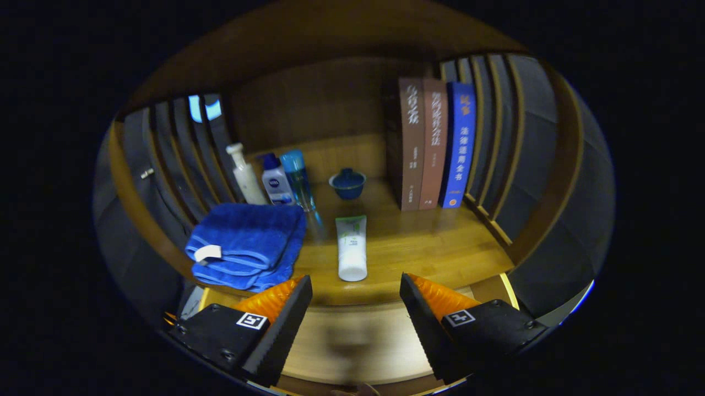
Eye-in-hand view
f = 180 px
Pick the nearer of the countertop at (418, 241) and the point at (407, 102). Use a full sentence.
Of the countertop at (418, 241) and the point at (407, 102), nearest the camera position is the point at (407, 102).

the depth at the point at (334, 243)? Roughly is fine. Tell me briefly.
The scene depth at the point at (334, 243) is 11 in.

How far into the scene is the point at (282, 93), counting from the camera? Roughly is fine. Use a full sentence.
The range from the camera to the point at (282, 93) is 12 in.

